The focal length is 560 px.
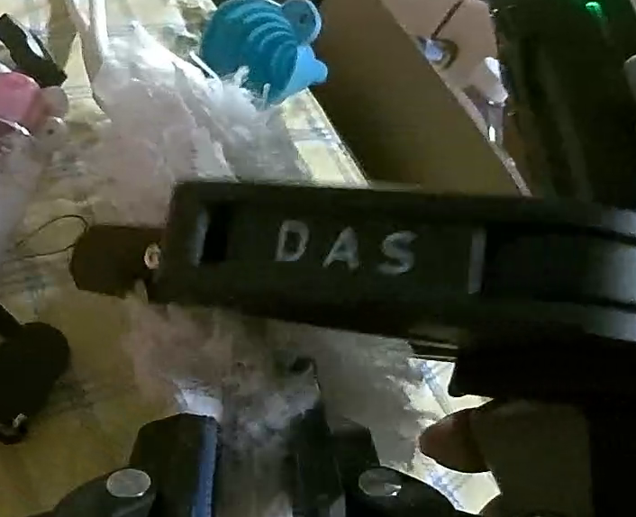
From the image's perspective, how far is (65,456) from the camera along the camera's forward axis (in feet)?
0.500

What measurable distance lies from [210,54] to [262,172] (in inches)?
5.94

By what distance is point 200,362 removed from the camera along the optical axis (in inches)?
4.44

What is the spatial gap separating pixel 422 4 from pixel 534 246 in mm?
379

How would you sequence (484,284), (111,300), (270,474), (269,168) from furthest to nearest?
(111,300)
(269,168)
(270,474)
(484,284)

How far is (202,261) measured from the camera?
0.271ft

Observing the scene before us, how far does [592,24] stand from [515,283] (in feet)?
0.208

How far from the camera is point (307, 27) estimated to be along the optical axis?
0.809 ft

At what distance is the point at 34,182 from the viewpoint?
185 millimetres

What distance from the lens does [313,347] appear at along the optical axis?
12.1 cm

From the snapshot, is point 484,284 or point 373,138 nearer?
point 484,284

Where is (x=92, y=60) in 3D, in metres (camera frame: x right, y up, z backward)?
(-0.103, 0.092, -0.233)

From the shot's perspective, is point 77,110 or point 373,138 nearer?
point 77,110

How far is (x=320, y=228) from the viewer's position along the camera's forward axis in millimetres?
77

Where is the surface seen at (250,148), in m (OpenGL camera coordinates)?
(-0.019, 0.032, -0.158)

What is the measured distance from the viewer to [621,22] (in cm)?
9.3
